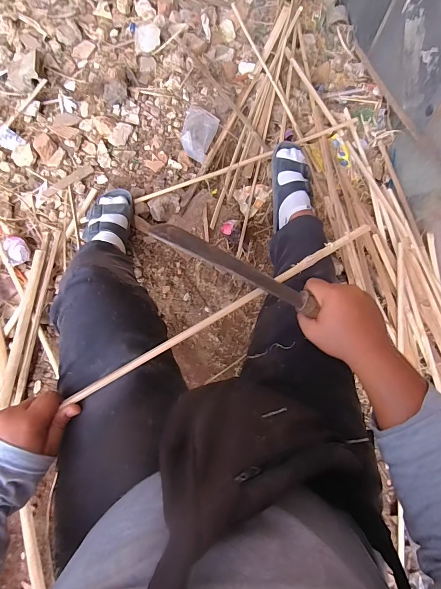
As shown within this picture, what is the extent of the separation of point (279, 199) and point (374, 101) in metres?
0.473

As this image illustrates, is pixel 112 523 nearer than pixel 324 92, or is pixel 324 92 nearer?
pixel 112 523

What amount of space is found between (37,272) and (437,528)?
859 millimetres

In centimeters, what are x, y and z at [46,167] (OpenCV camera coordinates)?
(-50.8, -37.1, 92.3)

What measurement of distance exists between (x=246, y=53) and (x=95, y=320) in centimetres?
112.8

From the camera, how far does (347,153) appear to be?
2.977ft

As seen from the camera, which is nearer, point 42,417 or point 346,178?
point 42,417

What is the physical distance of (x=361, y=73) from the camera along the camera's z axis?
3.284 feet

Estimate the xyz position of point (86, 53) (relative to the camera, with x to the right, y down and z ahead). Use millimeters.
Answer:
(-471, -847, 1113)

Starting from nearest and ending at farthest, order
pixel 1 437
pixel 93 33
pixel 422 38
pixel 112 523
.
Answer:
pixel 112 523
pixel 1 437
pixel 422 38
pixel 93 33

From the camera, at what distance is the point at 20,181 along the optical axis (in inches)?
35.88

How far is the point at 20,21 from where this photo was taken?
115.0 cm

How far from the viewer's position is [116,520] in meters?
0.309

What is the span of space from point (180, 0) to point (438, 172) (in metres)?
1.146

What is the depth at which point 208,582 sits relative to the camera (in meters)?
0.225

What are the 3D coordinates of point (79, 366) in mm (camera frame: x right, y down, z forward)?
(-174, 89, 391)

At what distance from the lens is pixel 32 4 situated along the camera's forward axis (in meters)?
1.182

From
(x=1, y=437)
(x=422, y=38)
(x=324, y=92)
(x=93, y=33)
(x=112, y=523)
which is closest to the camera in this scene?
(x=112, y=523)

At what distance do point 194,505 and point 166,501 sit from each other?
1.08 inches

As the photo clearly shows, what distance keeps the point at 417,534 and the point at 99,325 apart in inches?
15.98

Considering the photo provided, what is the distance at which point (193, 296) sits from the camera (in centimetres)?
82.8

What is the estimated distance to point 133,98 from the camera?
1.010 m

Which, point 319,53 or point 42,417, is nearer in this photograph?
point 42,417
